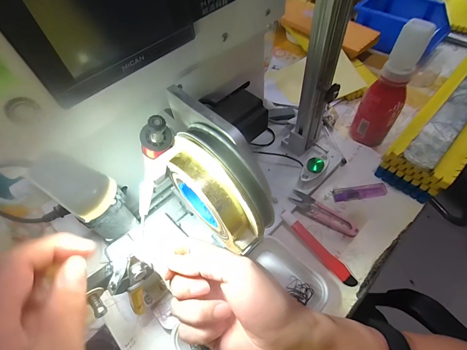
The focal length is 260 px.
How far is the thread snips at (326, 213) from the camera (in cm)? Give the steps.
Endpoints: (290, 197), (355, 236)
Physical span: about 11.0 cm
Apparent span = sqrt((355 - 290)^2 + (236 - 197)^2) = 76 px
Depth = focal length * physical span / apparent span = 260 * 11.0 / 76 = 37.6 cm
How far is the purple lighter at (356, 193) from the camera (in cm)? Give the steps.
Endpoints: (332, 195), (386, 188)
Physical span: about 8.2 cm
Apparent span = sqrt((386 - 332)^2 + (195 - 188)^2) = 54 px
Depth = focal length * physical span / apparent span = 260 * 8.2 / 54 = 39.5 cm
